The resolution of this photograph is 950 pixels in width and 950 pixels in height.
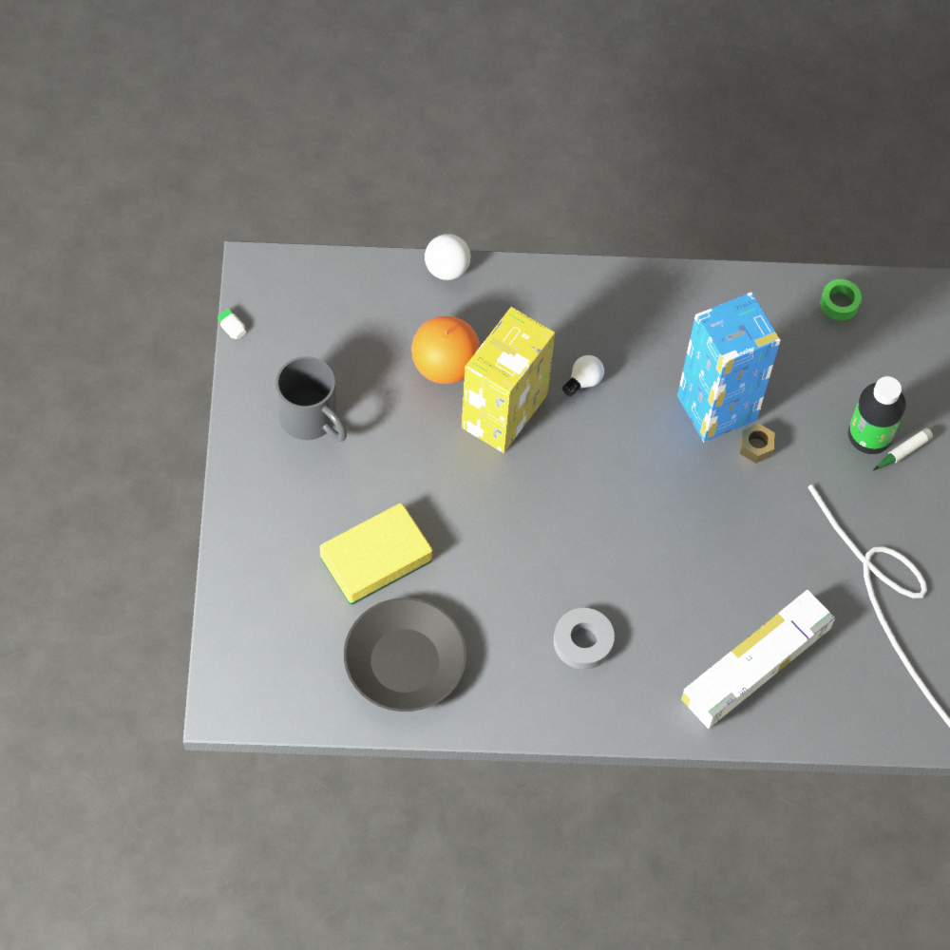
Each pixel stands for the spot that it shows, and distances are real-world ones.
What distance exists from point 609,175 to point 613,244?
0.14 metres

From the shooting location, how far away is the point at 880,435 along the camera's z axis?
288.0cm

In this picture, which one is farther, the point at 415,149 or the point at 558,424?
the point at 415,149

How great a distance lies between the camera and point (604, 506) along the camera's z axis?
2.88 meters

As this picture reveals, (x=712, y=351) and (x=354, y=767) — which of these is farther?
(x=354, y=767)

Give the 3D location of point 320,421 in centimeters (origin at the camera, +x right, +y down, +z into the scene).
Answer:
(-18.4, -6.4, 287.5)

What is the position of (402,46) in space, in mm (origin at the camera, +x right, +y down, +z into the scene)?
(-130, -768, 4328)

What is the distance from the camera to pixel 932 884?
366.7 cm

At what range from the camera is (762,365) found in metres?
2.80

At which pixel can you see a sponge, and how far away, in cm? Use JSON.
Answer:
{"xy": [376, 554], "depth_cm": 280.7}

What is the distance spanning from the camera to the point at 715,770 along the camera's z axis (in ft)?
12.26

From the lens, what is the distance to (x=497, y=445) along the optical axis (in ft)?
9.52

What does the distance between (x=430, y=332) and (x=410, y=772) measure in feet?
3.40

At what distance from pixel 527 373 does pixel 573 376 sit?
14.3cm

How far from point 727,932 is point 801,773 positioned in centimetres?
28.2

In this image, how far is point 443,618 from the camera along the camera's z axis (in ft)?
9.15

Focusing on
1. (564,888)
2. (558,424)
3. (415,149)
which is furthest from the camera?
(415,149)

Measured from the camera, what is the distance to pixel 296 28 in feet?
14.23
